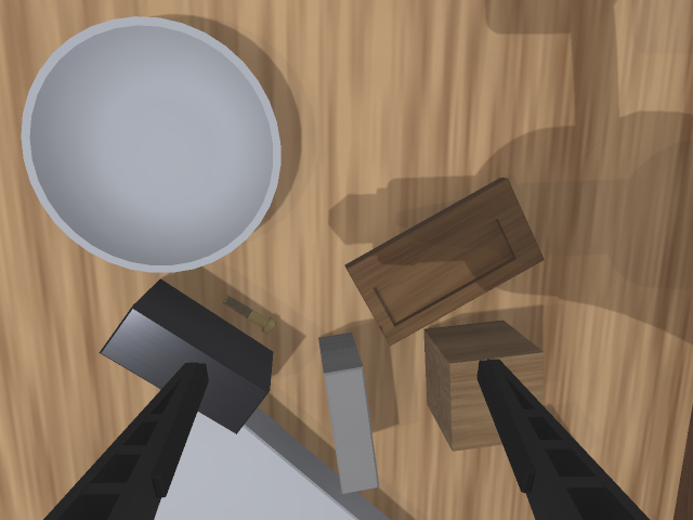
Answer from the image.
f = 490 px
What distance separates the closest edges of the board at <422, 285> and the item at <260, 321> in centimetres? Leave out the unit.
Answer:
4.0
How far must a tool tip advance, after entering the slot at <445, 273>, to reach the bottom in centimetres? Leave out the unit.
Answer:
0.4
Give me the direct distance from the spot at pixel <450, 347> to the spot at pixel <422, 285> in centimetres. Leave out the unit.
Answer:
3.1
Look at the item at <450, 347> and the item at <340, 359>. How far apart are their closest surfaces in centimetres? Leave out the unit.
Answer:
3.3
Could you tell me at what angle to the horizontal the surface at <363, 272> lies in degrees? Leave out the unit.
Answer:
0
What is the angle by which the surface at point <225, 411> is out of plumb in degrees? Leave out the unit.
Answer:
90
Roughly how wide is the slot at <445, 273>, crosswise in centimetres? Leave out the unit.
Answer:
2.2
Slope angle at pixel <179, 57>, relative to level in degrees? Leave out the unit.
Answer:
45
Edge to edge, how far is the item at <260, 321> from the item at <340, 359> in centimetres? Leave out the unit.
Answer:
2.2
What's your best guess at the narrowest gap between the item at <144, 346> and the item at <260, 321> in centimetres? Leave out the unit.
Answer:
0.6
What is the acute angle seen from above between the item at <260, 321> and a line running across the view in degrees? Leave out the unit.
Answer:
36
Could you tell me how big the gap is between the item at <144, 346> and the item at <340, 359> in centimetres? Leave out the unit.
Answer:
2.2
